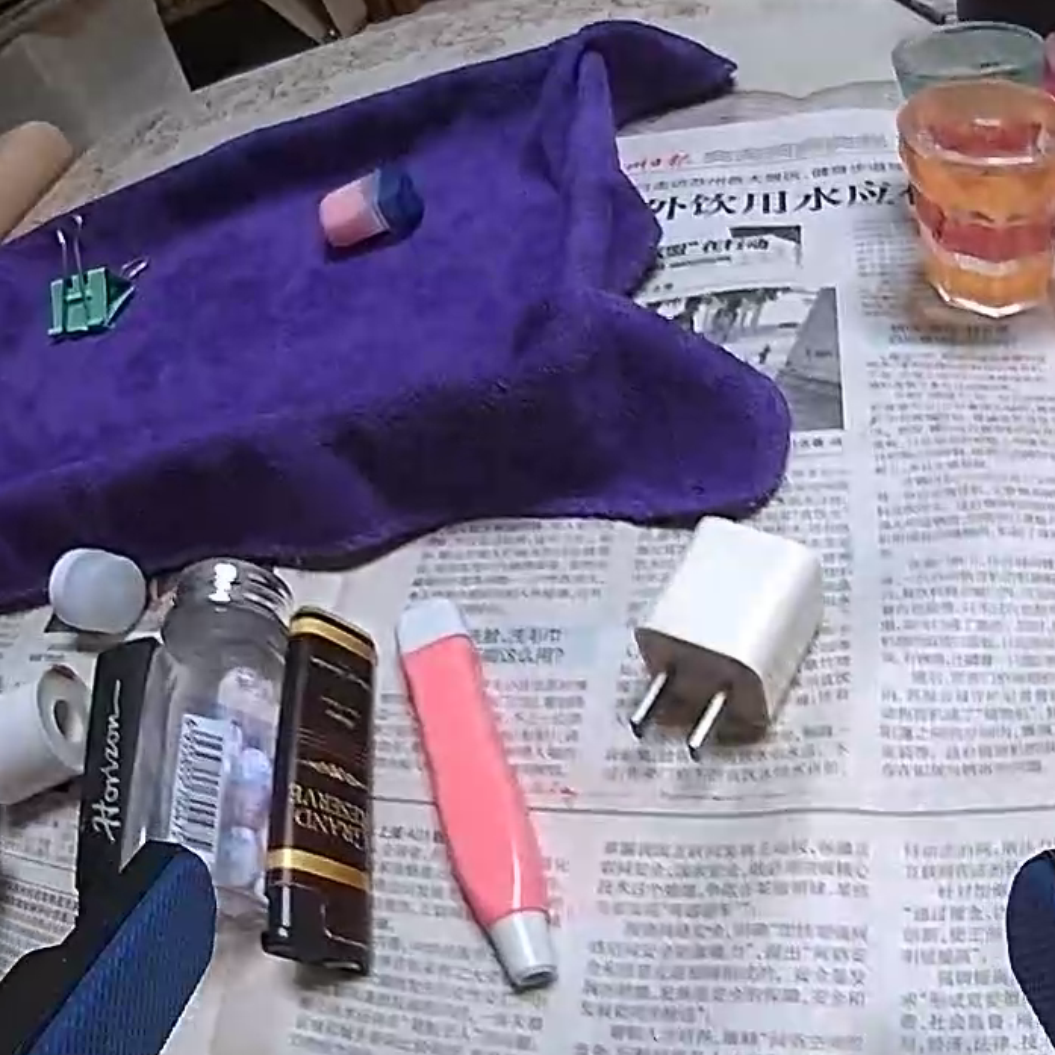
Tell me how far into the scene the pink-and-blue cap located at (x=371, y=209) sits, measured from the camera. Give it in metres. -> 0.303
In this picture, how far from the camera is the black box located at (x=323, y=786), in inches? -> 6.9
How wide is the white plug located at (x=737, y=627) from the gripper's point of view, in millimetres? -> 30
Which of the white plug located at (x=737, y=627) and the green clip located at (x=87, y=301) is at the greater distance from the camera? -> green clip
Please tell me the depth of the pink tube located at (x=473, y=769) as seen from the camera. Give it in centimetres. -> 17.5
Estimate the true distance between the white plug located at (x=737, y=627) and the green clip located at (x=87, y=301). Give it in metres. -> 0.328
